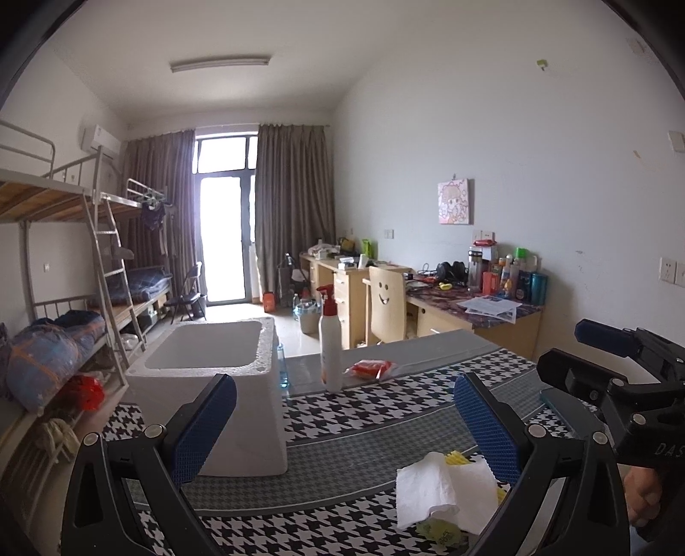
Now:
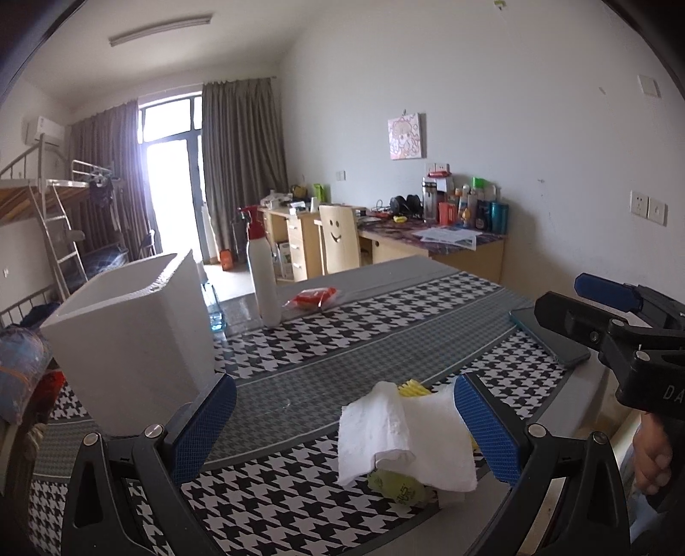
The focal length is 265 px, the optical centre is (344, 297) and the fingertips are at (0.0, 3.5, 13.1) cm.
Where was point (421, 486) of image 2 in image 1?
[459, 531]
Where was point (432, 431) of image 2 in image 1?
[470, 492]
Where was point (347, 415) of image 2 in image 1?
[403, 476]
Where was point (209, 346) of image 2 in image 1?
[280, 406]
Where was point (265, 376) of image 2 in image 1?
[330, 438]
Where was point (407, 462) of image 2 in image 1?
[453, 513]
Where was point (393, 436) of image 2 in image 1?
[444, 495]
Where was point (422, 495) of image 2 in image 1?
[458, 537]
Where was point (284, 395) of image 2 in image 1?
[348, 456]
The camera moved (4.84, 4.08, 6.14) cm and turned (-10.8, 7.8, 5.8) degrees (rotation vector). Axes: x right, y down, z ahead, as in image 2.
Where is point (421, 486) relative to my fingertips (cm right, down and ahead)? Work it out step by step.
Match in image 1: (459, 531)
Lens distortion: too large to triangulate
Depth ≈ 14.7 cm
Right of the camera ≈ 5.5 cm
Down from the camera ≈ 13.5 cm
From the fingertips = (right, down, depth) - fingertips = (5.5, 13.5, 14.7) - (0.0, 3.5, 13.1) = (5.5, 10.0, 1.6) cm
Is that point where the fingertips would close? no
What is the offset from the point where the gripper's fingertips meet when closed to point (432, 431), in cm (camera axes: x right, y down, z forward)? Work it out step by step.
Match in image 1: (470, 492)
Lens distortion: too large to triangulate
Depth ≈ 19.3 cm
Right of the camera ≈ 7.4 cm
Down from the camera ≈ 11.2 cm
From the fingertips = (right, down, depth) - fingertips = (7.4, 11.2, 19.3) - (0.0, 3.5, 13.1) = (7.4, 7.7, 6.2) cm
Is that point where the fingertips would close? no
